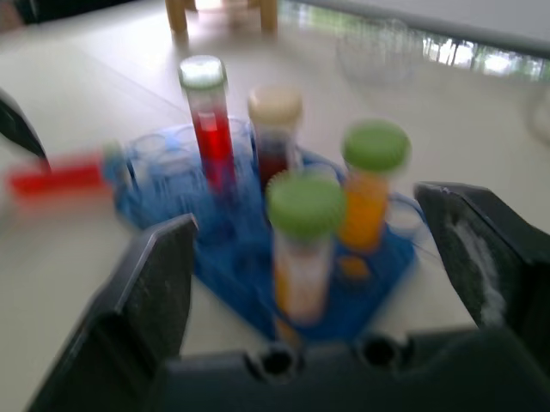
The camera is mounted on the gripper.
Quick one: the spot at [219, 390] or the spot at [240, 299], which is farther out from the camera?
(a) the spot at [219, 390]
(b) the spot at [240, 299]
b
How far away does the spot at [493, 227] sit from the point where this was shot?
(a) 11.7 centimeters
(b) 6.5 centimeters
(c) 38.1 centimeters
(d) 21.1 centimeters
b
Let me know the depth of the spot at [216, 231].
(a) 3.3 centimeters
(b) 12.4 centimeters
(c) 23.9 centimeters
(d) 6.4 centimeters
c
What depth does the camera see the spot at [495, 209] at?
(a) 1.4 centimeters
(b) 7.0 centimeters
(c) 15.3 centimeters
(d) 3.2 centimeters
b
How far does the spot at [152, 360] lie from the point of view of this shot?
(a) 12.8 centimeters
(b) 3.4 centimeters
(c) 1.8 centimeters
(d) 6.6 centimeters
d
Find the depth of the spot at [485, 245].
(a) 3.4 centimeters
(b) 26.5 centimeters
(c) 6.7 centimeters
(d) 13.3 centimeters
c
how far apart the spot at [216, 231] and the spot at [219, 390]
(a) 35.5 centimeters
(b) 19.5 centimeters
b
